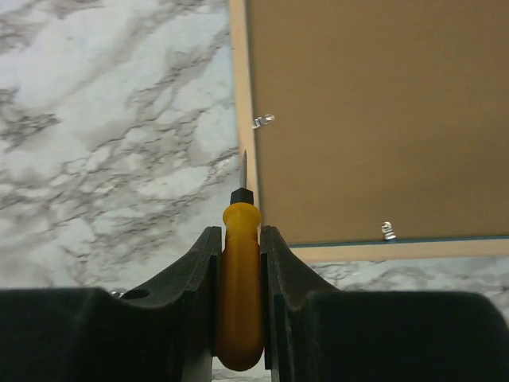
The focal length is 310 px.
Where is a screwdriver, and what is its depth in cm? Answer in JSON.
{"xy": [239, 334], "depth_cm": 5.1}
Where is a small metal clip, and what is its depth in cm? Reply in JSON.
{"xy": [387, 231], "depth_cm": 28.1}
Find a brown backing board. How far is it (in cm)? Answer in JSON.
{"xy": [386, 93], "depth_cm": 27.1}
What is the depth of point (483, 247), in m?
0.265
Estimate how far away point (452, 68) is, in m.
0.263
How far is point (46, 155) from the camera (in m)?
0.321
